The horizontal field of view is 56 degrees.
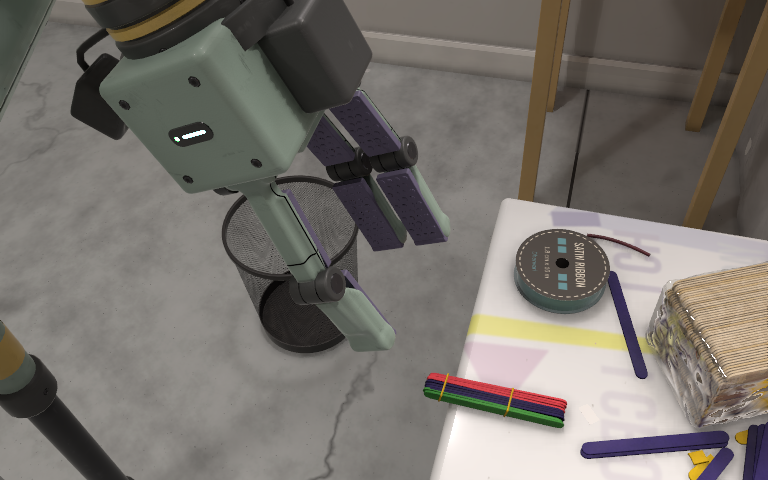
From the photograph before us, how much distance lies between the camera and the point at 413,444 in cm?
135.4

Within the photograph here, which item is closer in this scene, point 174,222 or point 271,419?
point 271,419

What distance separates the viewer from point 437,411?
4.579 ft

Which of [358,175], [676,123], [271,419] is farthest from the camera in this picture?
[676,123]

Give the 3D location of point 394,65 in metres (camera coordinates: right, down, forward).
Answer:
(0.032, -0.524, 2.152)

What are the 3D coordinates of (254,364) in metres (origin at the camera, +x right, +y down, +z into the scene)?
(-0.269, 0.259, 1.489)

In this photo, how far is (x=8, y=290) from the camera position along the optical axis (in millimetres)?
1658

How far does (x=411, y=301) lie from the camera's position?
1573mm

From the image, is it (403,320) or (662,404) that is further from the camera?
(403,320)

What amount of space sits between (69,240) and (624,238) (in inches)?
57.33

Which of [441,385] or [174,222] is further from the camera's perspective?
[174,222]

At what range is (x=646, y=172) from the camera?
5.888ft

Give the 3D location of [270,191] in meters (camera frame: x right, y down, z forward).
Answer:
(-0.044, -0.019, 0.277)

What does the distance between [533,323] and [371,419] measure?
32.28 inches

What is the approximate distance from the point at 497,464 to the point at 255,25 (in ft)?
1.370

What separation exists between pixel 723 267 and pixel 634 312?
0.104 m

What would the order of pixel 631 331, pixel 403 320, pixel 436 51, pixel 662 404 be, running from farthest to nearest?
pixel 436 51
pixel 403 320
pixel 631 331
pixel 662 404

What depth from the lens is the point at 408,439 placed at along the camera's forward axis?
1.361 m

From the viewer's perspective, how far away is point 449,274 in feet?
5.304

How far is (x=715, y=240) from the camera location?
68.6 centimetres

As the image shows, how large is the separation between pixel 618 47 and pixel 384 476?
1.286 m

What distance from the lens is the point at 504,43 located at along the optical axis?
2.007 meters

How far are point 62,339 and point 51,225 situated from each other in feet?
1.201
